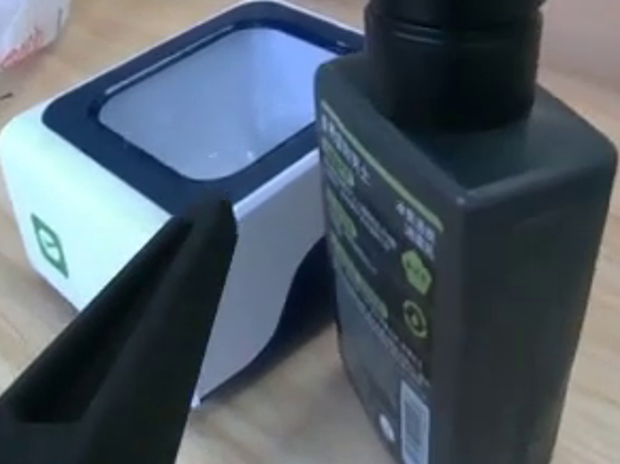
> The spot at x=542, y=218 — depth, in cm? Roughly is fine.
11 centimetres
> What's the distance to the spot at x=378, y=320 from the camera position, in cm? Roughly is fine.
15 centimetres
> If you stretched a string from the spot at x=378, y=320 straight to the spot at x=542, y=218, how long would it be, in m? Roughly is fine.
0.05 metres
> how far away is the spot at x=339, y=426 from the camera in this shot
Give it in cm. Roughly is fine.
20 centimetres
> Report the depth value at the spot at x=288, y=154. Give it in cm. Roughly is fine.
19 centimetres
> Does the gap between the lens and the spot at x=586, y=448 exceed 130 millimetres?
yes
